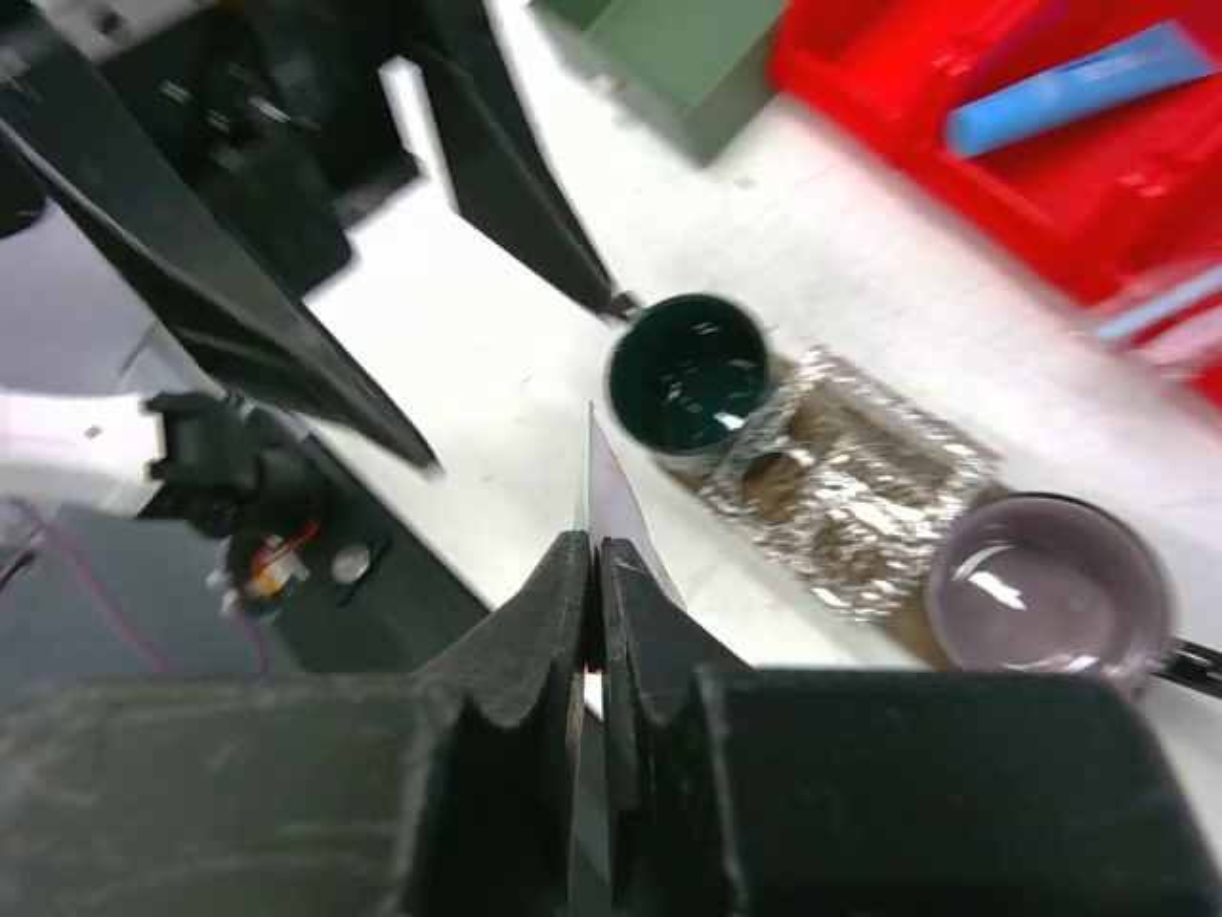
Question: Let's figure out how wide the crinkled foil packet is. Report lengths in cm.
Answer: 10.1cm

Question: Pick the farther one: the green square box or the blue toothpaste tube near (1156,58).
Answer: the green square box

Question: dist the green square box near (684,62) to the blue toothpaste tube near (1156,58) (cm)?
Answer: 30.0cm

